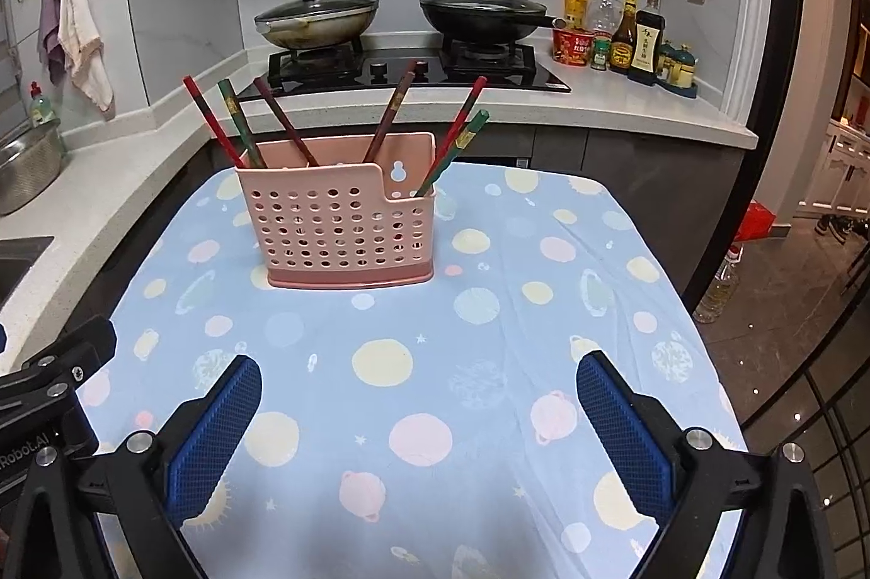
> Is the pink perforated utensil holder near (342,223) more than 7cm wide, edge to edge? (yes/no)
Yes.
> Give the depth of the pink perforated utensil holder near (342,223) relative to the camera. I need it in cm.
About 35.9cm.
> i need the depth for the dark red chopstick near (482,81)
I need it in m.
About 0.343m.
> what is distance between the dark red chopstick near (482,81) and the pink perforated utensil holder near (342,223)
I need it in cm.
About 18.9cm.
